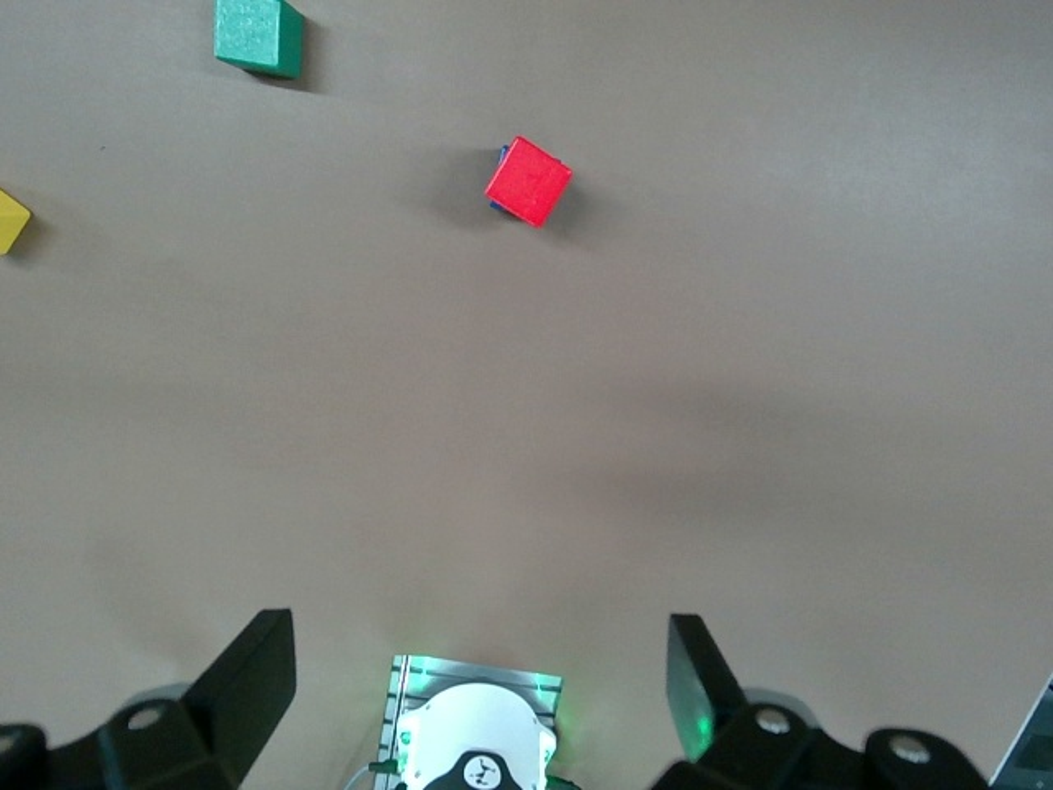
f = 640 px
the red block at [528, 181] width, estimated	0.051 m
sensor-to-red block at [528, 181] distance	0.484 m
